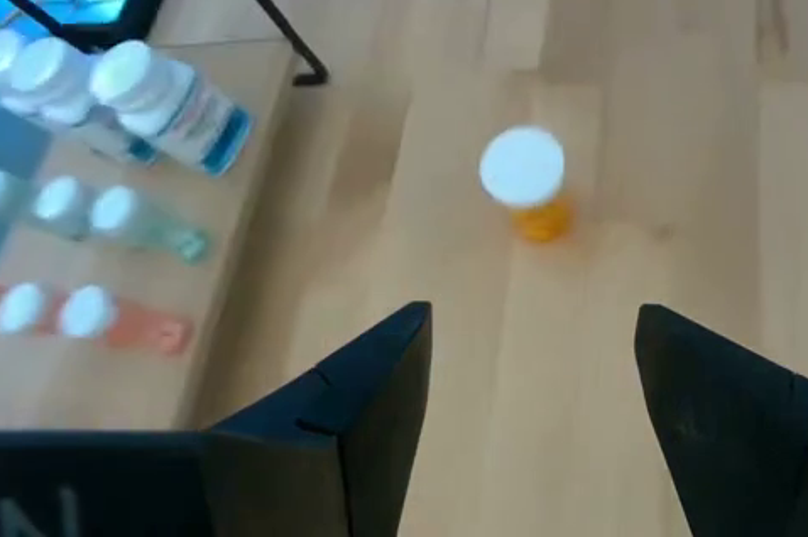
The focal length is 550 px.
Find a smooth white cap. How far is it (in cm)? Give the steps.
Location: (21, 308)
Edge pixels: (21, 284), (21, 331)
Size in the image = 331 − 284 = 47 px
Real size ≈ 2.6 cm
Depth = focal length × real size / size in the image = 550 × 2.6 / 47 = 30.4 cm
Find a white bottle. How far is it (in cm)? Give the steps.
Location: (171, 107)
Edge pixels: (147, 140), (192, 70)
Size in the image = √((192 − 147)² + (140 − 70)²) = 83 px
Real size ≈ 5.0 cm
Depth = focal length × real size / size in the image = 550 × 5.0 / 83 = 33.1 cm
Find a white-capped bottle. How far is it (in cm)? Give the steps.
Location: (131, 222)
Edge pixels: (95, 204), (206, 244)
Size in the image = √((206 − 95)² + (244 − 204)²) = 118 px
Real size ≈ 6.6 cm
Depth = focal length × real size / size in the image = 550 × 6.6 / 118 = 30.8 cm
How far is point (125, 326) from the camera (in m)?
0.304
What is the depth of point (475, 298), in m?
0.339
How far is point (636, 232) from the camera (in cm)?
32.7
